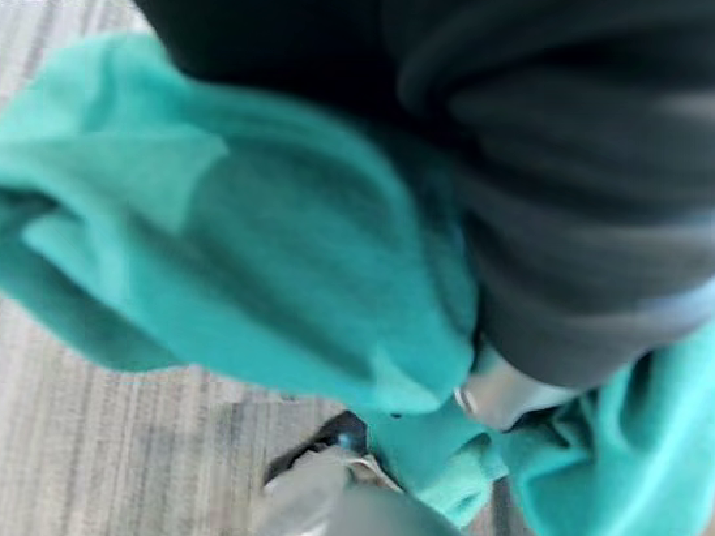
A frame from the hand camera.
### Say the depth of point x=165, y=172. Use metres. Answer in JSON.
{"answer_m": 0.077}

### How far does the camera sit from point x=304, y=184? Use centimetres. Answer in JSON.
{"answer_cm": 7.7}

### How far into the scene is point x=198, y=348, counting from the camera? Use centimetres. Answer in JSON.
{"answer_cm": 8.1}

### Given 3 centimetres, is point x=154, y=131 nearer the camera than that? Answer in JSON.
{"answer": false}

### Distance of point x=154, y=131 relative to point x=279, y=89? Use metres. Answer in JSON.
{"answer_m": 0.025}

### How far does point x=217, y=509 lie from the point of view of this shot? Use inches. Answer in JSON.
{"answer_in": 21.8}

